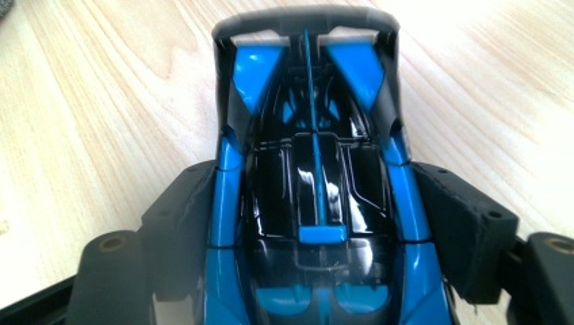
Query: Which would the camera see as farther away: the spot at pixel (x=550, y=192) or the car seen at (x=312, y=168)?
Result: the spot at pixel (x=550, y=192)
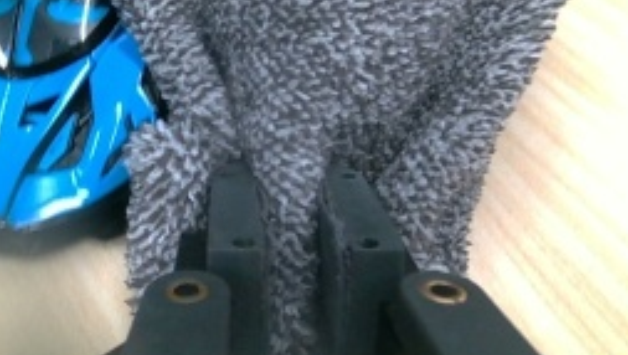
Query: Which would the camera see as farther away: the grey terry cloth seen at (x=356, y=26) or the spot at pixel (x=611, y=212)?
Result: the spot at pixel (x=611, y=212)
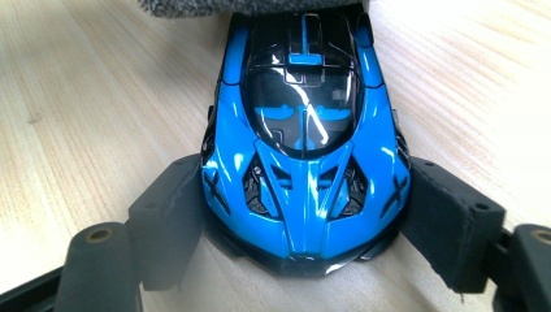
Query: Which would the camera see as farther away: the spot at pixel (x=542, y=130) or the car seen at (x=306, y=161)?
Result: the spot at pixel (x=542, y=130)
